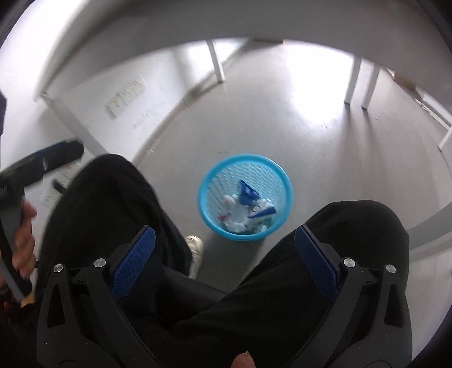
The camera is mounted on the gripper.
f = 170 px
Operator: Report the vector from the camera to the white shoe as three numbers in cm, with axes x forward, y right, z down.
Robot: 64.2, -12.1, 24.7
